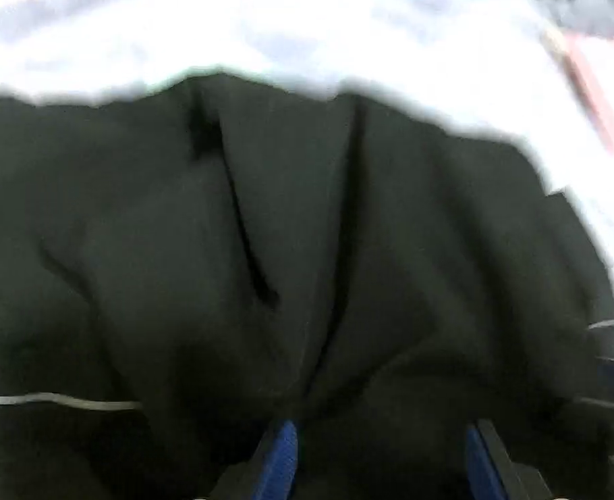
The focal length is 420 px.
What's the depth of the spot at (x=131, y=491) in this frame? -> Close to 13.3 cm.
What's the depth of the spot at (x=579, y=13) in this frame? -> Close to 74.3 cm.
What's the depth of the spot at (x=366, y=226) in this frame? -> Close to 18.1 cm.
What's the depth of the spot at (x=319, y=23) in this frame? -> Close to 39.1 cm.
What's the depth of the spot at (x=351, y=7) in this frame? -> Close to 44.2 cm.
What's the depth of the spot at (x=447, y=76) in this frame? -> Close to 44.1 cm.
